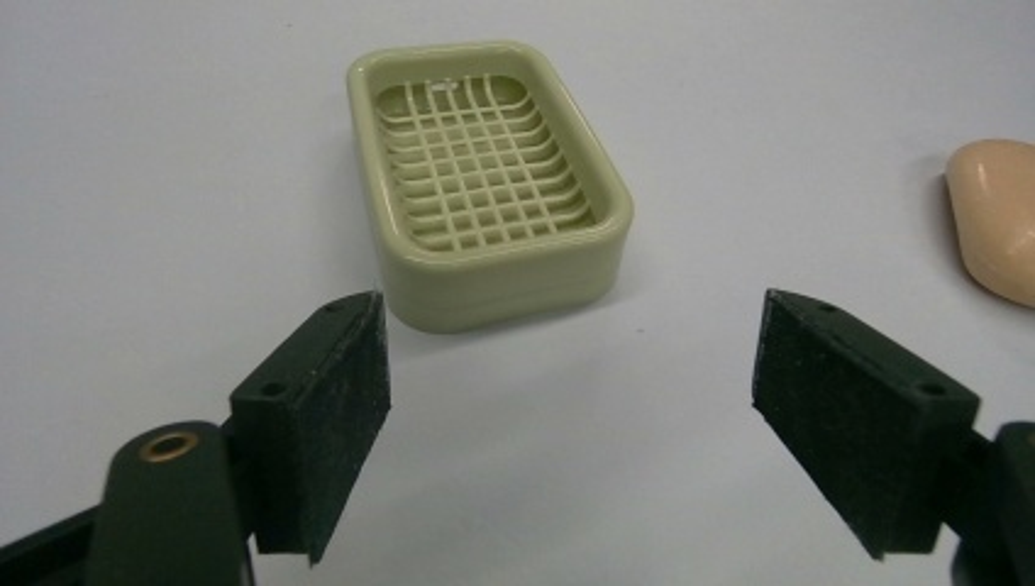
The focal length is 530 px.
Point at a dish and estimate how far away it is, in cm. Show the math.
Position in the image: (489, 179)
Endpoints: (369, 200), (606, 155)
Apparent size = sqrt((606 - 369)^2 + (200 - 155)^2) = 241 px
True size: about 8.4 cm
Depth = focal length * true size / apparent size = 530 * 8.4 / 241 = 18.5 cm
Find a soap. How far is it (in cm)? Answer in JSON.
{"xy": [994, 220], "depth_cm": 20.7}
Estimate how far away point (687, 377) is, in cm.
17.6
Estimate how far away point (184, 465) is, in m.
0.06
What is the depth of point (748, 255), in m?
0.21
